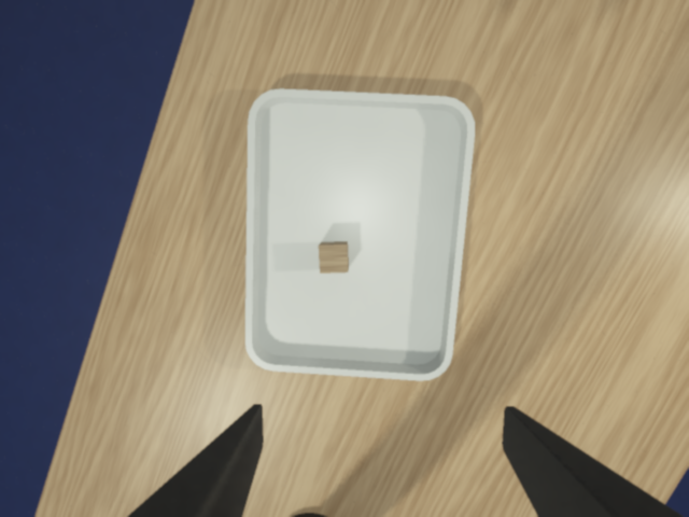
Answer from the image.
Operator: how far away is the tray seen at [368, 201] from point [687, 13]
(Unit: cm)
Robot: approx. 31.7 cm
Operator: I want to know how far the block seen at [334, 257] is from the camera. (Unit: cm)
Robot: approx. 35.0 cm
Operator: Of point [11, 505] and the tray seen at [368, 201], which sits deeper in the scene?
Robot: point [11, 505]
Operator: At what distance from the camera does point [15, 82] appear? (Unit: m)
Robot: approx. 1.012 m
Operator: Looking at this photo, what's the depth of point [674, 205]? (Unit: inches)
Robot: approx. 14.2 in
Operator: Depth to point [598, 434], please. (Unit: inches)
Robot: approx. 15.7 in
